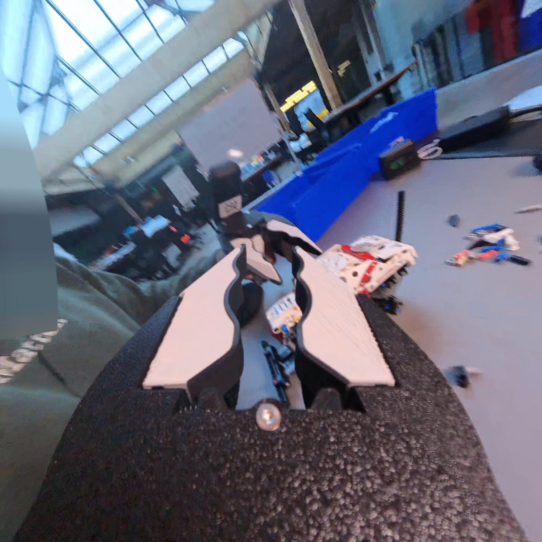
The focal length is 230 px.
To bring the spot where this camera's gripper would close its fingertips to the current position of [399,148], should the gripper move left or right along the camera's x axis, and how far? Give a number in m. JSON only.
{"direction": "right", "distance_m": 0.287}

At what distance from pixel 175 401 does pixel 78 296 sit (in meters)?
0.341

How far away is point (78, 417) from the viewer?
55mm

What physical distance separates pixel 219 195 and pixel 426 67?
640.5 cm

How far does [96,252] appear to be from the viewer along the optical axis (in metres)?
4.417

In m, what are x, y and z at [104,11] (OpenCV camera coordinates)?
(-2.915, -4.560, 3.990)

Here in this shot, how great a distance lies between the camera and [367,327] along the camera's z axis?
0.261 ft

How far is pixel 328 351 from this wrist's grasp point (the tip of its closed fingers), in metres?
0.092

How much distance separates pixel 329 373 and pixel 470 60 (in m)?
6.031

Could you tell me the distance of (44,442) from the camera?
169 mm

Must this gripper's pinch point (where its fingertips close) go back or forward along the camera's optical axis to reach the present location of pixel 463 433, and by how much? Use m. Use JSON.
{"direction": "back", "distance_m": 0.100}

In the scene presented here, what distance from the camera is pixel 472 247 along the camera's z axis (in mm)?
262

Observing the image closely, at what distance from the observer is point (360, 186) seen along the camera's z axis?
57.7 cm

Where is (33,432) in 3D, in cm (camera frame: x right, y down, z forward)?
(-17.6, 12.0, 16.8)

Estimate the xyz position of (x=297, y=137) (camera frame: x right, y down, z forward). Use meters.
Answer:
(0.508, -2.571, 4.374)

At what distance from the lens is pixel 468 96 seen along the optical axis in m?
3.099

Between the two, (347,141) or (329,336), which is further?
(347,141)

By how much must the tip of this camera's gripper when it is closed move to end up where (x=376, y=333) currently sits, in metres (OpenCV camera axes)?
(0.036, 0.036, -0.075)

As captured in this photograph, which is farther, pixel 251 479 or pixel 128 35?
pixel 128 35

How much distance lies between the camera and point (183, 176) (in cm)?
235.6

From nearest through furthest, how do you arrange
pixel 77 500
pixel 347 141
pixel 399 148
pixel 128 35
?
1. pixel 77 500
2. pixel 399 148
3. pixel 347 141
4. pixel 128 35

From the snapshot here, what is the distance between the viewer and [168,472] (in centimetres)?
4.4

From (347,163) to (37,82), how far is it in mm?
6572

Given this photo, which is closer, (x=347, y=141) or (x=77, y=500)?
(x=77, y=500)

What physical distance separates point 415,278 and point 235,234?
0.792 feet

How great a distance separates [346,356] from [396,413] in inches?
0.71

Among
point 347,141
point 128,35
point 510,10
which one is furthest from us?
point 128,35
